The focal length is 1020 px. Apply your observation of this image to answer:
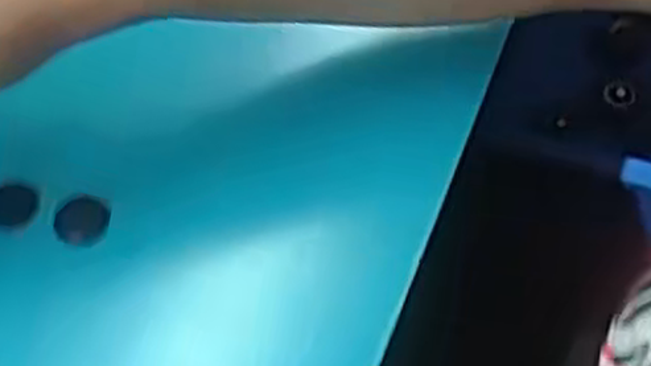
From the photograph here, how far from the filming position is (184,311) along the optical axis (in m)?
0.38

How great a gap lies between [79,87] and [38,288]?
0.09 metres

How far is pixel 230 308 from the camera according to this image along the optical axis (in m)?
0.38

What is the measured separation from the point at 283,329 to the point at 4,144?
0.451 feet

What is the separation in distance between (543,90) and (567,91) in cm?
1.7

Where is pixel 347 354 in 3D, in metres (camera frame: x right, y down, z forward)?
(0.008, 0.061, 0.366)

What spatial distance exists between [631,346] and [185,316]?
16.9 cm

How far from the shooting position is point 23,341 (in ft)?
1.21

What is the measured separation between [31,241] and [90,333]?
1.79 inches

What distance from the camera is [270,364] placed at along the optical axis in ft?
1.20

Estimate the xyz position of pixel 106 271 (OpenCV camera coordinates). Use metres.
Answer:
(-0.083, 0.034, 0.386)

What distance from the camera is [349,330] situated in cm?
37.3

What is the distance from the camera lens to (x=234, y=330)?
14.67 inches

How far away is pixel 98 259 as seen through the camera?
388 mm

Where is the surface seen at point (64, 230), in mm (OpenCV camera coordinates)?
(-101, 18, 393)

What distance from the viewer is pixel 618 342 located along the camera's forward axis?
0.28 metres

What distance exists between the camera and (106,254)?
390 millimetres
